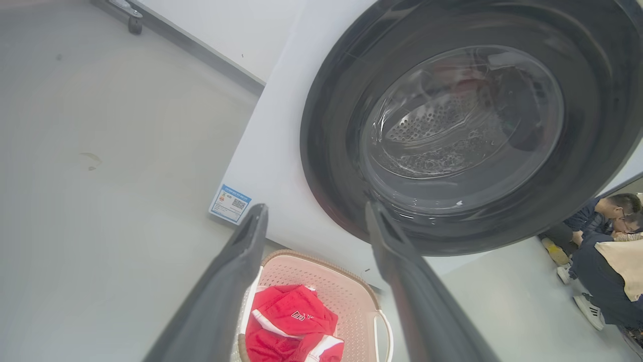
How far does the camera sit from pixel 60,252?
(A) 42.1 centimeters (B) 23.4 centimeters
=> A
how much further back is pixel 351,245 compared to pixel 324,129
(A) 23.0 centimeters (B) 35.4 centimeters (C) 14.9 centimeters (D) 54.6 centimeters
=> A
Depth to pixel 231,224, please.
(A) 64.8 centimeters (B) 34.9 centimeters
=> A
